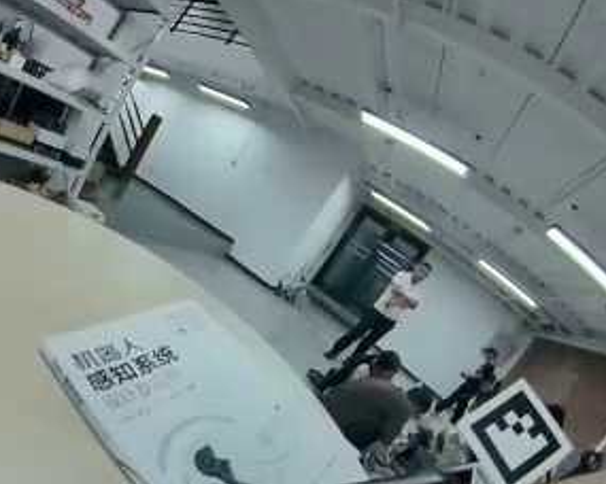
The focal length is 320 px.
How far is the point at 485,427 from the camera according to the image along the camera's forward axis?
19.0 cm

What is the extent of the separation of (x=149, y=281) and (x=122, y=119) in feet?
19.783

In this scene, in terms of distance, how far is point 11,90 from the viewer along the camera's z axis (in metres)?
2.789

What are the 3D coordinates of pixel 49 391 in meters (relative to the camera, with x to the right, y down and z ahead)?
(-0.190, 0.105, 0.175)

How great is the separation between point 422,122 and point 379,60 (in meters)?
0.900

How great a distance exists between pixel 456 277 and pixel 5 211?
636.9cm

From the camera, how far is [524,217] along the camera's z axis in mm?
3650

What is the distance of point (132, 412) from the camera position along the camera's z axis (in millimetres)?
204

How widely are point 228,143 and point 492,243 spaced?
15.460ft

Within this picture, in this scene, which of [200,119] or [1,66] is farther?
[200,119]

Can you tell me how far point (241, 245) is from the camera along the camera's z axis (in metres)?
5.427

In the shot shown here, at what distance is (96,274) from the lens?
0.408 metres

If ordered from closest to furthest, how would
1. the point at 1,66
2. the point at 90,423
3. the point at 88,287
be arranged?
the point at 90,423 < the point at 88,287 < the point at 1,66

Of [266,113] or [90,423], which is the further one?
[266,113]

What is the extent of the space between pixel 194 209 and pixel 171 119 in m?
1.880

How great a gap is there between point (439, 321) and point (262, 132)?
14.879ft

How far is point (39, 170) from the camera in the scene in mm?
1908

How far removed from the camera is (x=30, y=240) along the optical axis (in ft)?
1.227

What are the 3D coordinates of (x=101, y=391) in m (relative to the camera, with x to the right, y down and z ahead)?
(-0.161, 0.115, 0.204)

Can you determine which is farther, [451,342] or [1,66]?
[451,342]

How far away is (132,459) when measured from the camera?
0.541 ft

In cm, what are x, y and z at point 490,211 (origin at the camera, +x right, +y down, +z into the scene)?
(256.9, -50.9, 441.3)

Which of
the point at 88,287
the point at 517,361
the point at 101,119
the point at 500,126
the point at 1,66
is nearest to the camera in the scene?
the point at 88,287
